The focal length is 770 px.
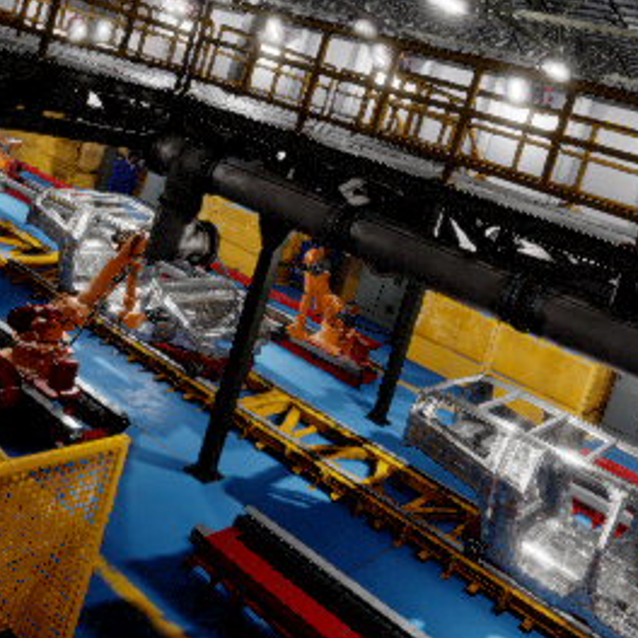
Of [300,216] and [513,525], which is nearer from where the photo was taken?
[300,216]

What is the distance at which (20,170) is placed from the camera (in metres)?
21.1

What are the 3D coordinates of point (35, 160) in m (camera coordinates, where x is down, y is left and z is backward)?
(-5.12, 8.84, -24.11)

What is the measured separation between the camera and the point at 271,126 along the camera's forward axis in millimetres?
8879

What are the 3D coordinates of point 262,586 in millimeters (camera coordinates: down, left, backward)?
(2128, 454, -7164)

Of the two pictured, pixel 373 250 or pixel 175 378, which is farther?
pixel 175 378

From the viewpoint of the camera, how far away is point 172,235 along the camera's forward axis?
9256 millimetres

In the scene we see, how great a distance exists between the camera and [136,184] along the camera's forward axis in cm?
2438

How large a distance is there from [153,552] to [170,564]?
224mm

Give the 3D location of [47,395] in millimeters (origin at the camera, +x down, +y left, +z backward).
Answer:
(771, 3195, -9732)

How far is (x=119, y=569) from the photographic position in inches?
309

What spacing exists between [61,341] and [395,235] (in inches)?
190

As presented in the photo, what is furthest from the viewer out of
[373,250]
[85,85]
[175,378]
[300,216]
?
[175,378]

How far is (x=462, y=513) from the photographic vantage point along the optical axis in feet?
34.3

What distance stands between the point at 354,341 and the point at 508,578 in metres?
5.76

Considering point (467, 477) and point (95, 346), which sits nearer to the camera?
point (467, 477)

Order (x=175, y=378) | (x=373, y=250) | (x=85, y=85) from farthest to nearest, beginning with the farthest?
(x=175, y=378) > (x=85, y=85) > (x=373, y=250)

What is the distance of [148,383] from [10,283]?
3946 millimetres

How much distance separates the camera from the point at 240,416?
11.3m

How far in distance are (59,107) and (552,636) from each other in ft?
29.2

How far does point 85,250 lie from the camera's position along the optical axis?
13595 mm

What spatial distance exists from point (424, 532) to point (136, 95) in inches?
243

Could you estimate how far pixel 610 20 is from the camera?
782 inches
